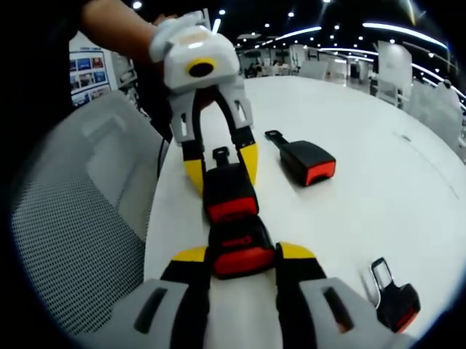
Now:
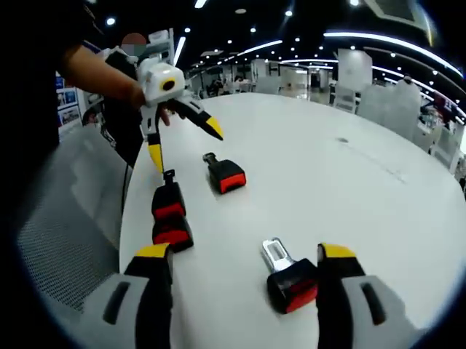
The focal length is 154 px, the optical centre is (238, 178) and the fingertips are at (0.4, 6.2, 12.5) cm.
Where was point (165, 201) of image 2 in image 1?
[227, 193]
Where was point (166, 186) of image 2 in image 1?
[219, 169]
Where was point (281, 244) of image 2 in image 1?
[387, 267]
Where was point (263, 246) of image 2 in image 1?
[370, 268]
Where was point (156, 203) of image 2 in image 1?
[211, 195]
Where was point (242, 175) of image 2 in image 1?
[332, 164]
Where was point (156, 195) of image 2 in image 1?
[210, 183]
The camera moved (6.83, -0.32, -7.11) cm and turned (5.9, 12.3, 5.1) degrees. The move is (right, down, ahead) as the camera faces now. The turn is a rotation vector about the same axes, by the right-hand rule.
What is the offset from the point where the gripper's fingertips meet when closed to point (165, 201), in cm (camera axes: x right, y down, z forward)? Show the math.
Same point in image 1: (227, 193)
Lens distortion: too large to triangulate
Depth ≈ 20.5 cm
Right of the camera ≈ -10.6 cm
Down from the camera ≈ 3.4 cm
From the fingertips = (right, down, depth) - fingertips = (-10.6, 3.4, 20.5) - (0.4, 6.2, 12.5) = (-11.0, -2.8, 8.0) cm
Would the fingertips close on that exact spot? no
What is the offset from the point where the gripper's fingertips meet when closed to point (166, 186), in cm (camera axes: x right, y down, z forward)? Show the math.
Same point in image 1: (219, 169)
Lens distortion: too large to triangulate
Depth ≈ 24.4 cm
Right of the camera ≈ -12.4 cm
Down from the camera ≈ 1.4 cm
From the fingertips = (right, down, depth) - fingertips = (-12.4, 1.4, 24.4) - (0.4, 6.2, 12.5) = (-12.8, -4.8, 11.9) cm
Would the fingertips close on that exact spot? no
